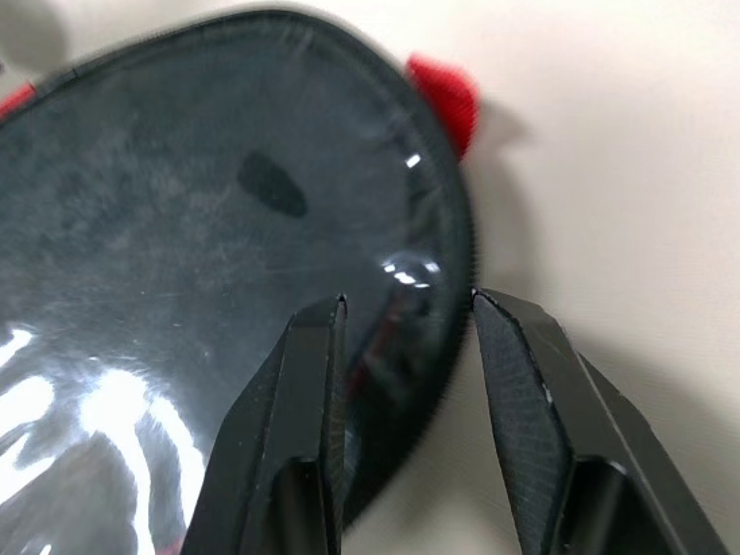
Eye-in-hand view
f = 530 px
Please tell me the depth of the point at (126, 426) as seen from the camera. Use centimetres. around 11.1 centimetres
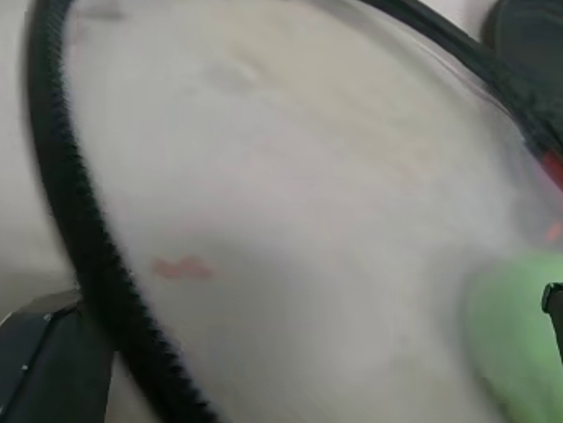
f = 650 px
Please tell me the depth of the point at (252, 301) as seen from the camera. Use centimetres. around 13.1 centimetres
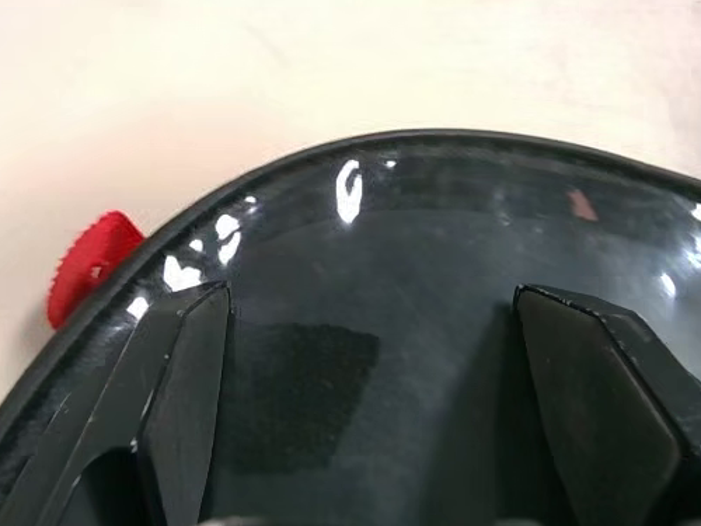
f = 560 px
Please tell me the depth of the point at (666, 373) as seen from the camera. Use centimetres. around 6.7 centimetres
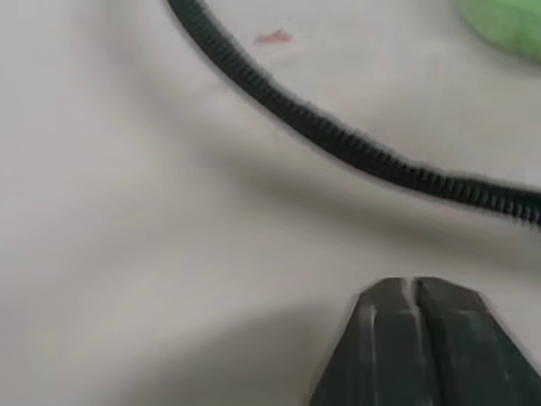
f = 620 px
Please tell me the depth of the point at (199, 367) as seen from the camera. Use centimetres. around 11.3 centimetres
